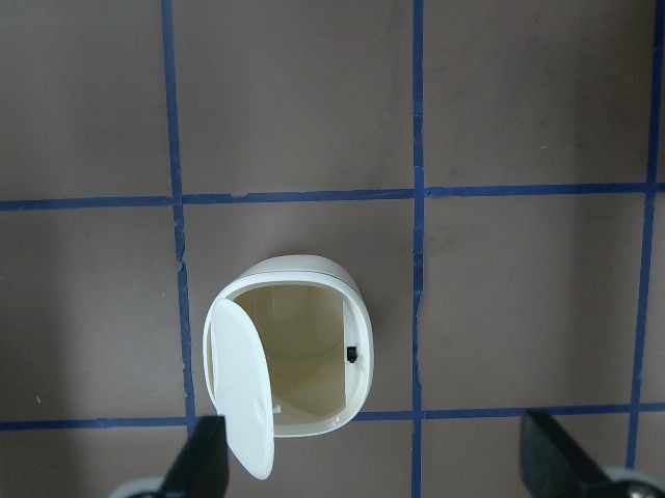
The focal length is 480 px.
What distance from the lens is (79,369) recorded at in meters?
0.512

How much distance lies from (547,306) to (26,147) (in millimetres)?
554

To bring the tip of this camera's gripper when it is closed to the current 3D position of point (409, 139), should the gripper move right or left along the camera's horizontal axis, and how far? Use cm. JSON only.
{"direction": "right", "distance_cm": 6.0}

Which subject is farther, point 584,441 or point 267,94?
point 584,441

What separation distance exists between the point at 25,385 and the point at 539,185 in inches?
22.95

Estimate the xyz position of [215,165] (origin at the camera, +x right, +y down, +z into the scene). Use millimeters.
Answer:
(-123, -81, 481)

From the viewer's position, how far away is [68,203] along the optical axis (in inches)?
19.04

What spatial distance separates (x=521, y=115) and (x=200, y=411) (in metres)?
0.456

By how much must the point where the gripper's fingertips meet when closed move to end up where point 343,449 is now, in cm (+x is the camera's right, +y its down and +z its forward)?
(-0.6, 16.4, 36.7)

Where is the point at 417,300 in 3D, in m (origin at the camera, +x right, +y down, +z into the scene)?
(0.082, 0.058, 0.505)

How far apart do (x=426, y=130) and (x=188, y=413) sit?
39.2cm

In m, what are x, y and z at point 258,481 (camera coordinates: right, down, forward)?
(-0.089, 0.262, 0.531)

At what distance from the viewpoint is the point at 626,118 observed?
47.9 centimetres

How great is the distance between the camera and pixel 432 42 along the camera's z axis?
46.6cm

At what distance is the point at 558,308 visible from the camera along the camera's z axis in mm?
507

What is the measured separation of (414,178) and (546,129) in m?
0.140

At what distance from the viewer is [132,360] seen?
511 millimetres

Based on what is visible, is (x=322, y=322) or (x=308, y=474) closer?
(x=322, y=322)

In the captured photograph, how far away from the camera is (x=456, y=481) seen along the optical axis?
535 millimetres

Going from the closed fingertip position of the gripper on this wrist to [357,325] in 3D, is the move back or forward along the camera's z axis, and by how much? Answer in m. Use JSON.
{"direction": "forward", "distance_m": 0.210}

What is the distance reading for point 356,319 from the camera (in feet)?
1.209

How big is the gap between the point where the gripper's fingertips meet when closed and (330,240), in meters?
0.342

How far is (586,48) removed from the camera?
46.9cm

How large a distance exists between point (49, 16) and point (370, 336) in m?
0.427

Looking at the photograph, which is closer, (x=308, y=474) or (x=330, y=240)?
(x=330, y=240)
